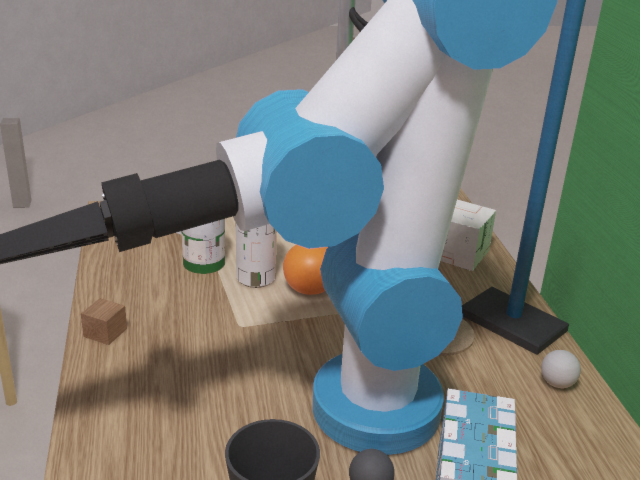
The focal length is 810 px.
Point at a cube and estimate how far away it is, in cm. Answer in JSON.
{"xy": [104, 321], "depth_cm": 92.6}
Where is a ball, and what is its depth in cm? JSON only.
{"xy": [561, 368], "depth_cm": 88.8}
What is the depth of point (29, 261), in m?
2.67
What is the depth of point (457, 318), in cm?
75.7
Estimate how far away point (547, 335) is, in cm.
97.4
